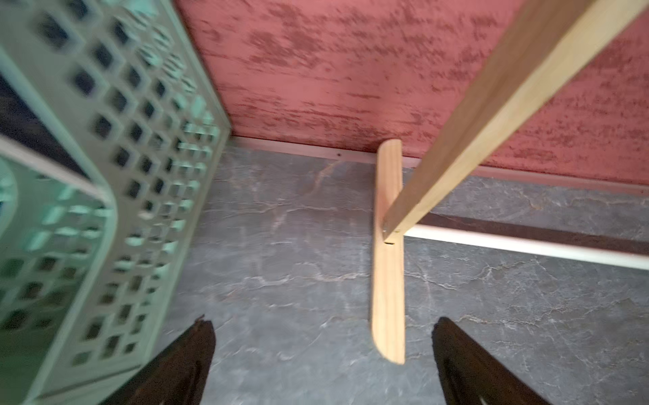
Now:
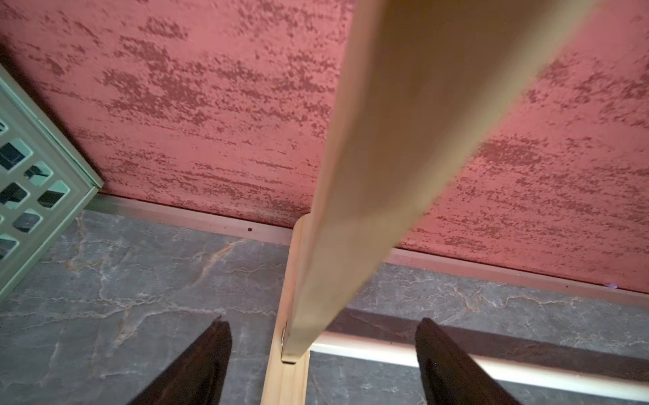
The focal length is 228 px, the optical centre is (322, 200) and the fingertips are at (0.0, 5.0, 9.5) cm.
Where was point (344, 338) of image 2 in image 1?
[426, 227]
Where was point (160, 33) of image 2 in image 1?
out of view
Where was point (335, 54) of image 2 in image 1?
out of view
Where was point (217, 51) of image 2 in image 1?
[339, 3]
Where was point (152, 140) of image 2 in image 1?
[273, 86]
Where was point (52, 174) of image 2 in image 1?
[213, 119]
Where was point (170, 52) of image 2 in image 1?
[302, 10]
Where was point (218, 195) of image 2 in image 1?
[315, 128]
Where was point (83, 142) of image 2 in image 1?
[223, 94]
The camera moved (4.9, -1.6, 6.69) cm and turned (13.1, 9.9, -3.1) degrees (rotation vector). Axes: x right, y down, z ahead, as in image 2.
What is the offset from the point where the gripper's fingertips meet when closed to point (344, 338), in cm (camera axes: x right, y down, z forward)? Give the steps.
Match in image 1: (426, 227)
Lens distortion: small, but non-square pixels can throw off triangulation
Estimated depth ≈ 17.5 cm
Right of the camera ≈ 1.7 cm
Down from the camera ≈ 10.0 cm
From the fingertips = (right, down, depth) - fingertips = (1.7, 10.0, 17.5) - (0.0, 5.0, 9.5) = (1.7, 5.0, 8.0) cm
Would the fingertips close on that exact spot? no
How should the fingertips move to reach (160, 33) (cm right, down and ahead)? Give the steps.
Match in image 1: out of view, so can't triangulate
Estimated depth ≈ 12.9 cm
Right of the camera ≈ -9.2 cm
Down from the camera ≈ -8.9 cm
From the fingertips = (right, down, depth) - fingertips = (-9.2, -8.9, 12.9) - (0.0, 5.0, 9.5) = (-9.2, -13.9, 3.4) cm
Would the fingertips close on that exact spot? no
